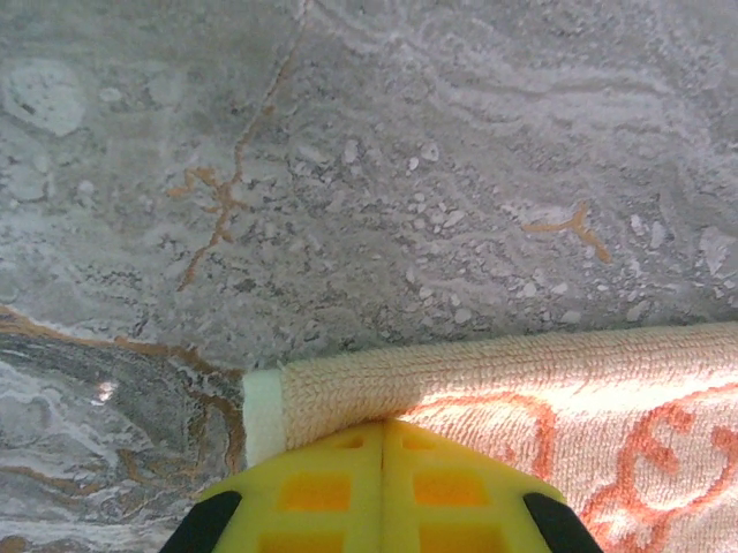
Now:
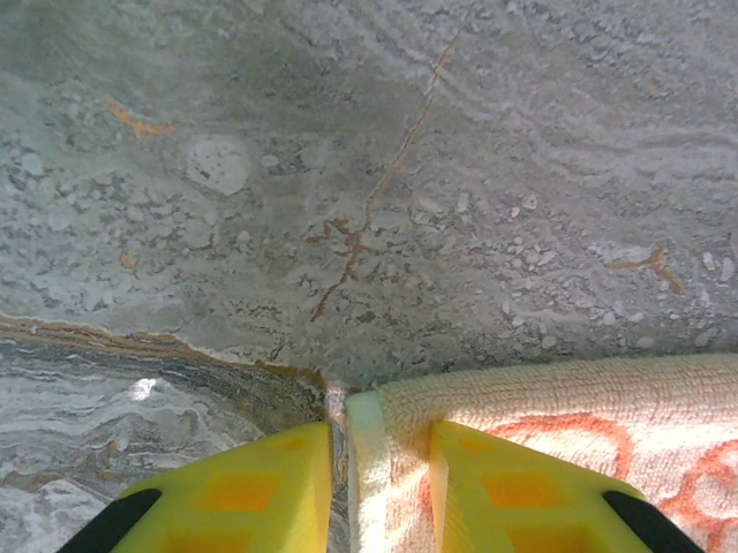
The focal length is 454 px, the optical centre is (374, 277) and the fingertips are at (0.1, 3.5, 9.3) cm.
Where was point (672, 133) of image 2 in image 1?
[590, 76]
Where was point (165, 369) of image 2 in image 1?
[2, 348]
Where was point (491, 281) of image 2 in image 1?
[391, 245]
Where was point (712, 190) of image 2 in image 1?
[636, 144]
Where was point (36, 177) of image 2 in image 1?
out of view
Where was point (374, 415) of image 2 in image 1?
[273, 394]
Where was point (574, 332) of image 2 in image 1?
[492, 305]
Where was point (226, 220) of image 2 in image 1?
[62, 167]
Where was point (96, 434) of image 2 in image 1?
out of view
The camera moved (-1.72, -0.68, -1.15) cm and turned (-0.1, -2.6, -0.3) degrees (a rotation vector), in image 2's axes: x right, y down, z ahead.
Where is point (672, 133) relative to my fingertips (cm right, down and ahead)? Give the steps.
In image 1: (590, 76)
Lens distortion: small
With the camera's turn undone = (590, 76) rotated by (0.1, 2.6, 0.3) degrees = (617, 72)
Parallax in y = 72 - 133 = -61 px
Pixels from centre = 72 - 277 = -205 px
Depth = (focal length × move down - pixels from centre × move ahead) / parallax = (454 × (-0.68) - (-205) × (-1.15)) / (-61) = (-308.72 - 235.75) / (-61) = -544.47 / (-61) = 8.9 cm
Right of the camera ≈ 6.0 cm
Down from the camera ≈ -2.9 cm
Offset = (right, down, depth) - fingertips = (6.0, -2.9, 8.9) - (0.1, 3.5, 9.3) = (5.9, -6.4, -0.4) cm
Would closing now pinch that exact spot? no
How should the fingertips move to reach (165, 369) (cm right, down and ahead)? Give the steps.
In image 1: (2, 348)
Lens distortion: small
With the camera's turn undone = (2, 348) rotated by (0.1, 2.6, 0.3) degrees = (35, 343)
Parallax in x = 35 - 165 = -130 px
Pixels from centre = 35 - 374 = -339 px
Depth = (focal length × move right - pixels from centre × move ahead) / parallax = (454 × (-1.72) - (-339) × (-1.15)) / (-130) = (-780.88 - 389.85) / (-130) = -1170.73 / (-130) = 9.0 cm
Right of the camera = (x - centre x) × depth / focal length = (165 - 374) × 9.0 / 454 = -4.1 cm
Down from the camera = (y - centre y) × depth / focal length = (369 - 277) × 9.0 / 454 = 1.8 cm
Offset = (right, down, depth) - fingertips = (-4.1, 1.8, 9.0) - (0.1, 3.5, 9.3) = (-4.2, -1.7, -0.3) cm
Would closing now pinch that exact spot? maybe
